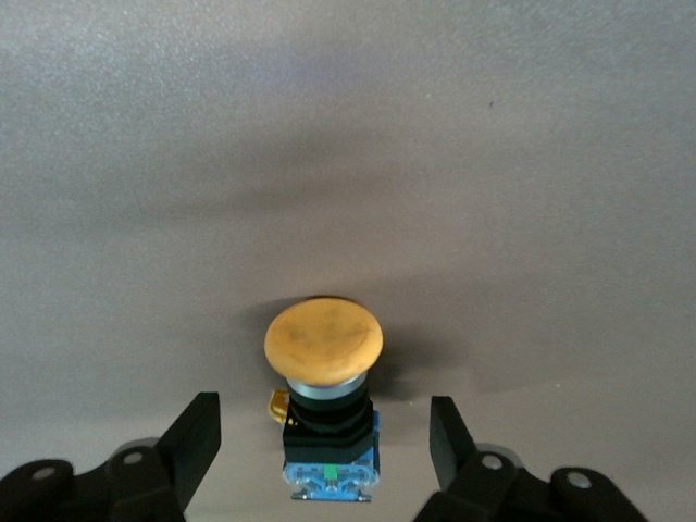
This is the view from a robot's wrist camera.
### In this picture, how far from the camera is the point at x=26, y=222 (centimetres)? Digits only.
14.4

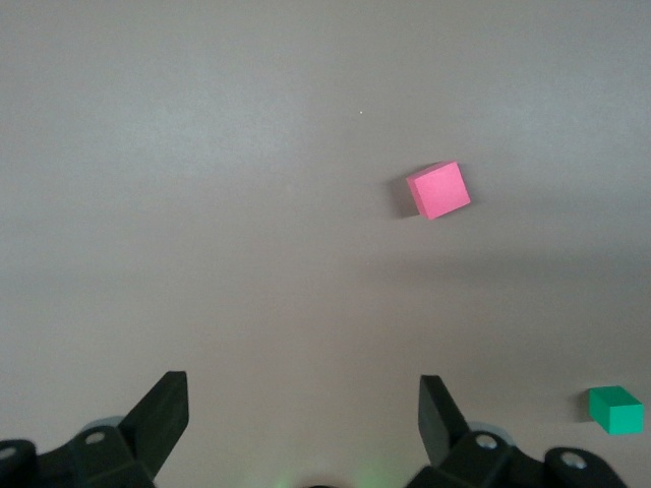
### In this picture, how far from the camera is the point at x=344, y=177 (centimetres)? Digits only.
57.9

